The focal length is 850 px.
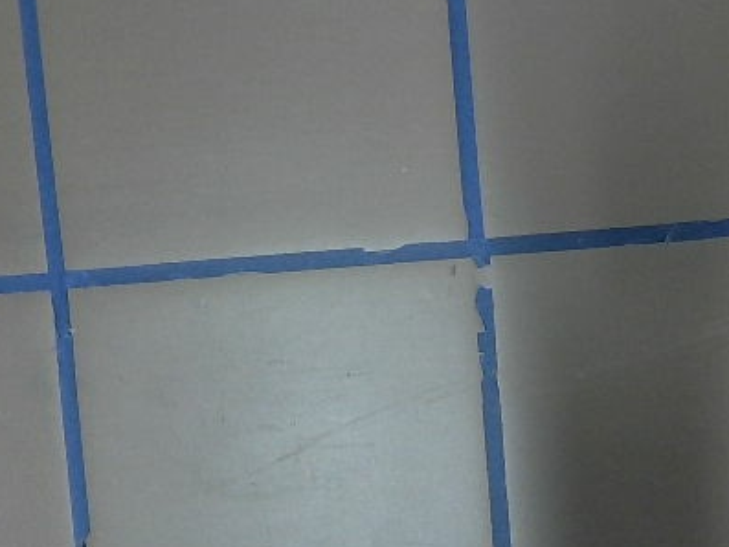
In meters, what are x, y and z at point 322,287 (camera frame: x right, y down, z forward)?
(-0.023, 0.008, 0.479)

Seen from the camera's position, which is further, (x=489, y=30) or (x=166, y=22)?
(x=166, y=22)

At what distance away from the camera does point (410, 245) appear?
0.47m

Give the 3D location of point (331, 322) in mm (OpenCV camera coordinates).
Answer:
(-18, 27, 479)

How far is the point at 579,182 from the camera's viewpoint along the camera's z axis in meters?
0.45

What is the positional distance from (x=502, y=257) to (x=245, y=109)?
0.16 metres

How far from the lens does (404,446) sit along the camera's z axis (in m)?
0.48

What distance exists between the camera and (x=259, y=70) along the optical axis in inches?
18.81

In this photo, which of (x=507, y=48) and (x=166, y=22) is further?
(x=166, y=22)

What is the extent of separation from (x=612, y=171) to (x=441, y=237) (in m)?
0.10

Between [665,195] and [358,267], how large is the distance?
17.2 cm

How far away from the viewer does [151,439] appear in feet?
1.64

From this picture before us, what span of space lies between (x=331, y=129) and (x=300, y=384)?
14.3 centimetres

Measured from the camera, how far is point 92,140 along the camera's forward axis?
496 millimetres

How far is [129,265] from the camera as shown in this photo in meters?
0.50

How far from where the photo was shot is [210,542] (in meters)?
0.50

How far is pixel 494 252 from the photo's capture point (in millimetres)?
462

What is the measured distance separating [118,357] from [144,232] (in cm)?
7.3

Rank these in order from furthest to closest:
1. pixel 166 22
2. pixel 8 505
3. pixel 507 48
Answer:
pixel 8 505 > pixel 166 22 > pixel 507 48

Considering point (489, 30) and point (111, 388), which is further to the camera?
point (111, 388)

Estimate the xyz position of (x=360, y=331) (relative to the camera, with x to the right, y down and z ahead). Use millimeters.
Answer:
(-2, 32, 477)

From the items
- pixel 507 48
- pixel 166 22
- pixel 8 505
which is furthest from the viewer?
pixel 8 505

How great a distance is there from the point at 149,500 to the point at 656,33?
1.259 ft
